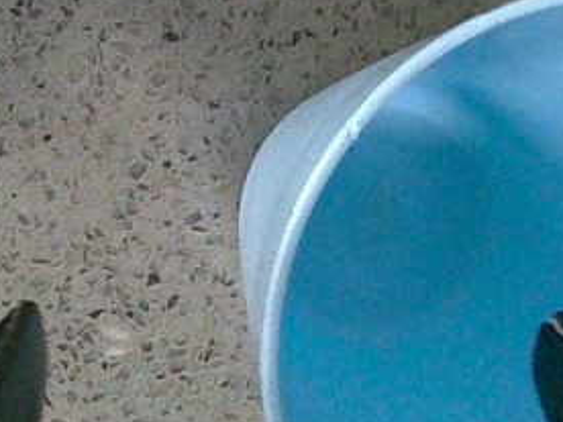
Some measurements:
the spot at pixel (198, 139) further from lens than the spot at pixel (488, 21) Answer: Yes.
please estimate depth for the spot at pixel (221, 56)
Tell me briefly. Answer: Close to 16.1cm.
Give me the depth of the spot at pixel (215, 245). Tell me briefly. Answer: Approximately 16.6cm.
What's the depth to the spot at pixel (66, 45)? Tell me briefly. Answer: Roughly 15.4cm from the viewpoint.
